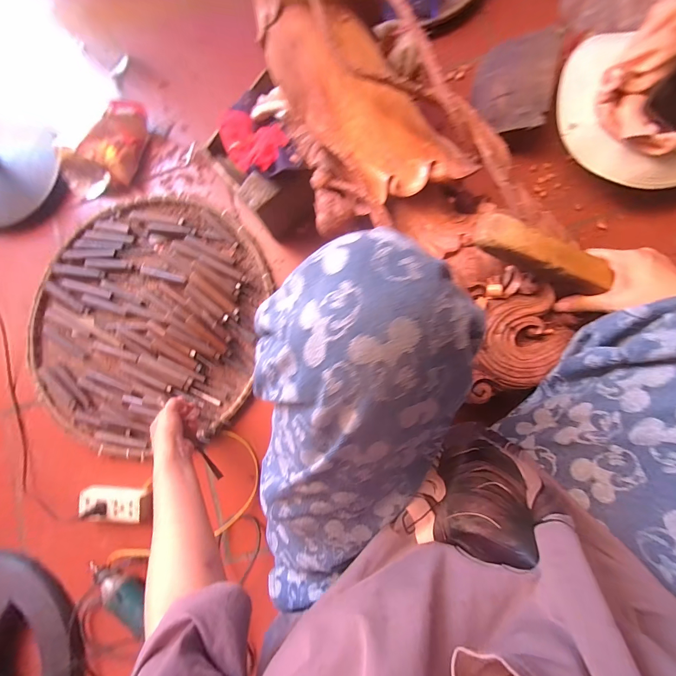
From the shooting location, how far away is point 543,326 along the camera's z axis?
38.5 cm

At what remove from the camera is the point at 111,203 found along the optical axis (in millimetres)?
697

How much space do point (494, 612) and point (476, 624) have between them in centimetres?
1.7

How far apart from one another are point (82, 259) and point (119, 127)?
0.285 meters

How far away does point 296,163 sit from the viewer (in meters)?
0.493

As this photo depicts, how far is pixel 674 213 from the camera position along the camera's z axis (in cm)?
57.8

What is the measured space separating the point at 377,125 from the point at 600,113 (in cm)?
41.5

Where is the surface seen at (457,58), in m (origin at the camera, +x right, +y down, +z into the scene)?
(0.245, -0.574, 0.662)

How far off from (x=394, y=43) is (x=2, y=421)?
1033mm

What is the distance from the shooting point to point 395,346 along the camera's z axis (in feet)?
0.579

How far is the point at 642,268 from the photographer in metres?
0.334

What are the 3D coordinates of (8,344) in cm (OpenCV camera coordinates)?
(-68.6, 1.3, 67.2)

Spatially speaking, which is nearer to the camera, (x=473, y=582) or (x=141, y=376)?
(x=473, y=582)

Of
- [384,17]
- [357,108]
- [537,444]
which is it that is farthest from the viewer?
[384,17]

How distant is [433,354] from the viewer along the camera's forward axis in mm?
187

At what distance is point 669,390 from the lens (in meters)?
0.214

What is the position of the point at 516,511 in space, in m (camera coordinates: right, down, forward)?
(0.142, 0.138, 0.257)

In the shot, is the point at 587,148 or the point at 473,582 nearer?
the point at 473,582

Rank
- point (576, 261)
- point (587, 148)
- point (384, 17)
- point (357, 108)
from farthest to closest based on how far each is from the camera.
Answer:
point (587, 148) → point (384, 17) → point (357, 108) → point (576, 261)

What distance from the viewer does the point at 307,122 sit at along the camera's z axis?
43.8cm

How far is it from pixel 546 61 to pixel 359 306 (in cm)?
70.7

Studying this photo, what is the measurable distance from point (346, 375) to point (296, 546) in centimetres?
23.7

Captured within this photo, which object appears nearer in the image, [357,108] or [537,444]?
[537,444]
